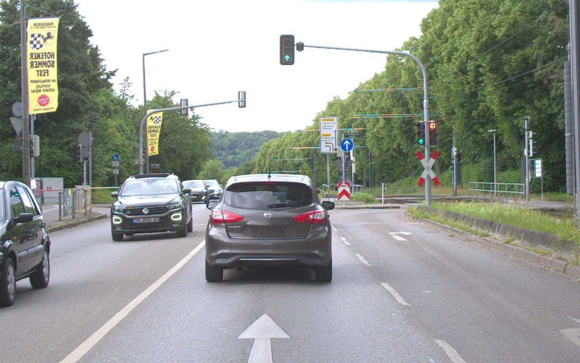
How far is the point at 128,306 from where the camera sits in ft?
47.3

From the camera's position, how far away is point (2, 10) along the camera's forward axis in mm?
70918

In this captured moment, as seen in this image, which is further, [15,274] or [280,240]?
[280,240]

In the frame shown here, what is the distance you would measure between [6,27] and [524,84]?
29197 mm

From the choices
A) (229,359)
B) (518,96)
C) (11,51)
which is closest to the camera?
(229,359)

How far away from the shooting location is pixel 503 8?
71253 millimetres

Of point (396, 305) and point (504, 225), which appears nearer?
point (396, 305)

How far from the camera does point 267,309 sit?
45.8 feet

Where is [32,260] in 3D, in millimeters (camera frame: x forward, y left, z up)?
(15839, 3244, -983)

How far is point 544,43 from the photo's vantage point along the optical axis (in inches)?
2734

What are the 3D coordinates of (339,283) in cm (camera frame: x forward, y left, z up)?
(1716, -68, -138)

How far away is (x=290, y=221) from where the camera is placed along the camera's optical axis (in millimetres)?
16565

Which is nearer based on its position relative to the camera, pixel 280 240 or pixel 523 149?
pixel 280 240

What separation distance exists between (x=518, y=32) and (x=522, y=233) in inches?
1745

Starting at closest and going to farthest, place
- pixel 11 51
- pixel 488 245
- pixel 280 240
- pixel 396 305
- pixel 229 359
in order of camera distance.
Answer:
1. pixel 229 359
2. pixel 396 305
3. pixel 280 240
4. pixel 488 245
5. pixel 11 51

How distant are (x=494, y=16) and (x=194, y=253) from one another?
49819 mm

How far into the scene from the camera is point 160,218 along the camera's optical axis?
30.0 metres

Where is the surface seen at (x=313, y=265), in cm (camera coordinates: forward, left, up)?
(1656, -31, -110)

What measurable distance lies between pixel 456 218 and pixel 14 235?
21.8 m

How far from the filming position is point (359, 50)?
43.8m

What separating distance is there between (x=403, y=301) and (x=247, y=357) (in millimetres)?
4803

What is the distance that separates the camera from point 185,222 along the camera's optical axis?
1193 inches

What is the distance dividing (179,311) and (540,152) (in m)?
52.5
